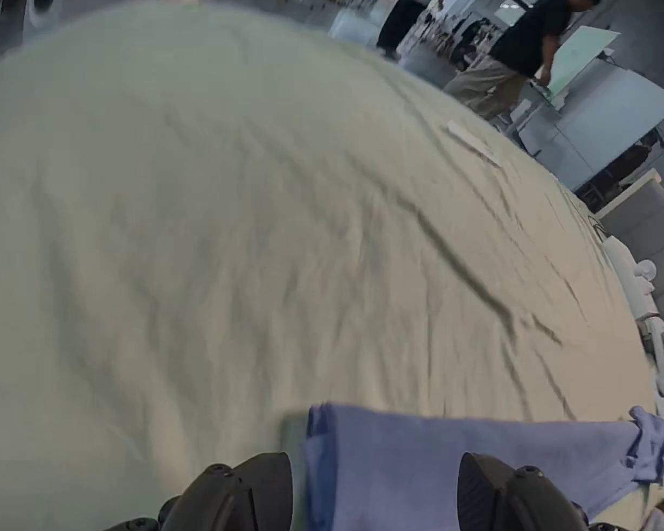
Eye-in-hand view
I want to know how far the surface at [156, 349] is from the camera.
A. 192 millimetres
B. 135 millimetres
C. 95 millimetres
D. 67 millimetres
B. 135 millimetres
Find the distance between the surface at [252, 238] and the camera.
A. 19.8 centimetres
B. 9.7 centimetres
A. 19.8 centimetres
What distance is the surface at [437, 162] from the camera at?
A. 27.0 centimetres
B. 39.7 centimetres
B. 39.7 centimetres
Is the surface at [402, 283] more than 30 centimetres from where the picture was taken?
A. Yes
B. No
B. No
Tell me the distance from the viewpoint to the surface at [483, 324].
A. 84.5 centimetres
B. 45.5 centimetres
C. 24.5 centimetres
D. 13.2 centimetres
C. 24.5 centimetres
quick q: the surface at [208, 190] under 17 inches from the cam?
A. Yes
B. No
A. Yes
